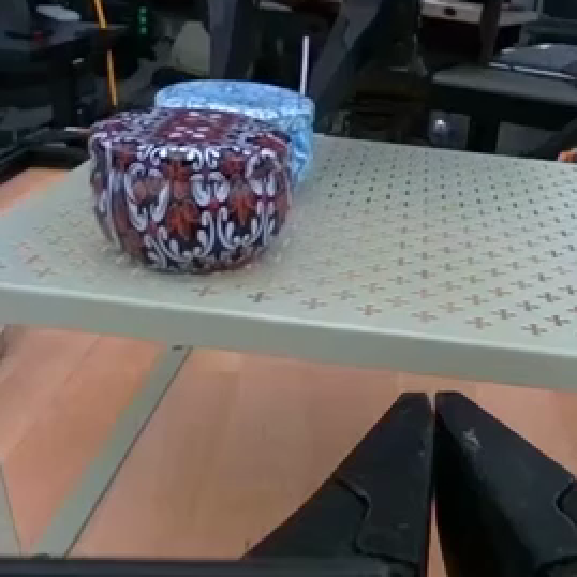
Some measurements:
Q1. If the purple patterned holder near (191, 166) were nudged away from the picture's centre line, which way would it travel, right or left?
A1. Left.

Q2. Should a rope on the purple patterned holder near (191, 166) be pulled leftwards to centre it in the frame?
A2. No.

